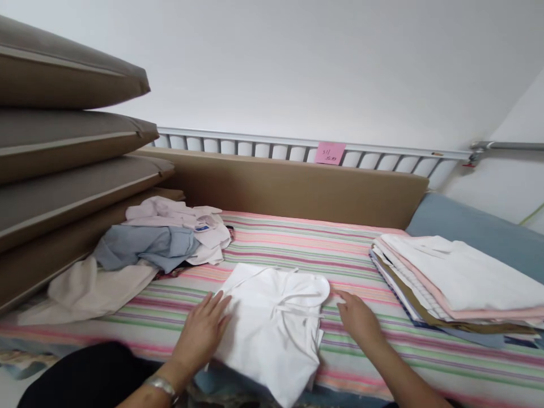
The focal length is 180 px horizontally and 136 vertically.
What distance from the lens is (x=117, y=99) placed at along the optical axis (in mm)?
473

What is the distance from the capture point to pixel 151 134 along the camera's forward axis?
24.61 inches

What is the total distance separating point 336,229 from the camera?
851 mm

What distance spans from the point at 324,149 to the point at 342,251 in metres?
0.658

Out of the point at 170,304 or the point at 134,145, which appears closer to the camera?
the point at 170,304

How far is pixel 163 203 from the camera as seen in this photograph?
69.4 centimetres

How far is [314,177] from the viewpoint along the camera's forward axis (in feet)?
2.936

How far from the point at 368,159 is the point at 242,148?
2.298 ft

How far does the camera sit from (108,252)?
481mm

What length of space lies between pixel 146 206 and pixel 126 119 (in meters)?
0.373

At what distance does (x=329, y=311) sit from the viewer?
0.432m

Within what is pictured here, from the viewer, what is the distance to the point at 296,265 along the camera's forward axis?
1.937 ft

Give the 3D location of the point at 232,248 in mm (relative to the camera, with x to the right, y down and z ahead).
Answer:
(-145, 217, 659)

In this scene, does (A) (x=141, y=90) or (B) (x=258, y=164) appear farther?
(B) (x=258, y=164)

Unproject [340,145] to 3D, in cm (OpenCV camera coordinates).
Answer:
(35.1, -39.5, 90.4)

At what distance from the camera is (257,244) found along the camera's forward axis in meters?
0.693

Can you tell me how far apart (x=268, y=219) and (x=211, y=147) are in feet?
2.087

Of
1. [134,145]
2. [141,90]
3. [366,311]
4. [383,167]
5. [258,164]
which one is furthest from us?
[383,167]

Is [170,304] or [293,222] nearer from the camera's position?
[170,304]

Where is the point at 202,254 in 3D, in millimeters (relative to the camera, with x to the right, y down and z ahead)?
(-222, 215, 572)

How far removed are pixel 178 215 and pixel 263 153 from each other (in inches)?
24.90

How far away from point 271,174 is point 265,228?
1.175 ft

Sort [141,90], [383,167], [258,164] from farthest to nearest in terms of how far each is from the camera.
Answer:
[383,167] > [258,164] > [141,90]
